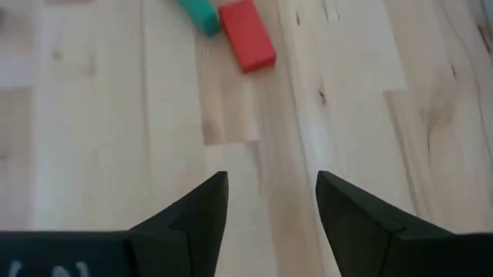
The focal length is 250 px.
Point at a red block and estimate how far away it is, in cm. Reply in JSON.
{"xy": [252, 46], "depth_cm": 20.4}
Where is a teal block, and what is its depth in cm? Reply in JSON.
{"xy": [208, 24], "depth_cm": 20.3}
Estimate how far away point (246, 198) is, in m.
0.192
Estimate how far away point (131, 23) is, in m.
0.224
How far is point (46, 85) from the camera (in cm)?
21.1
